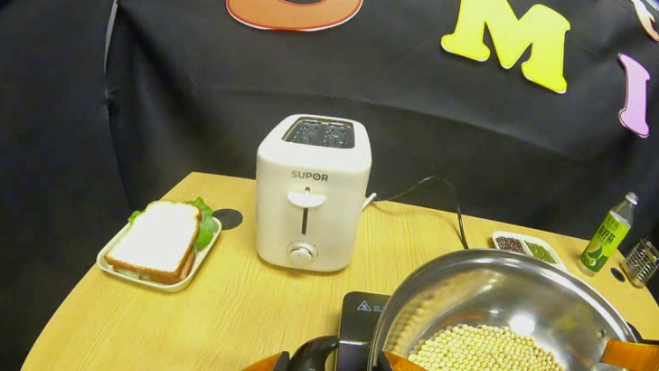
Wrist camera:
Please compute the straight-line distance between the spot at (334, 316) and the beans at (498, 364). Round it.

~0.17 meters

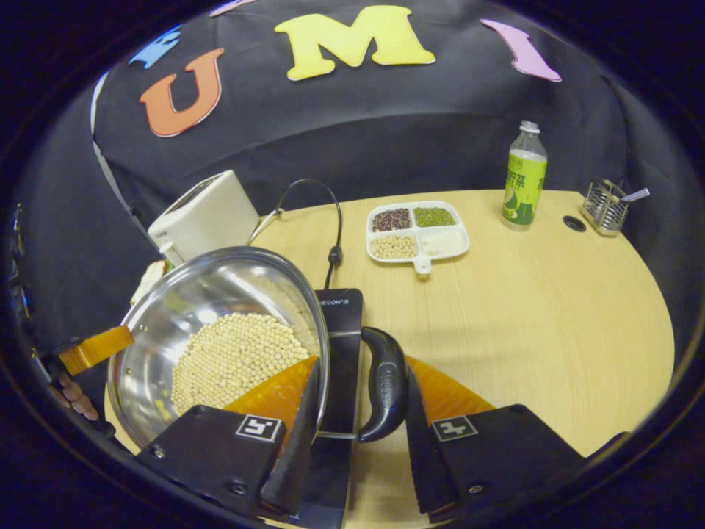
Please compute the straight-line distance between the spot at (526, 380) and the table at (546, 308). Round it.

~0.11 meters

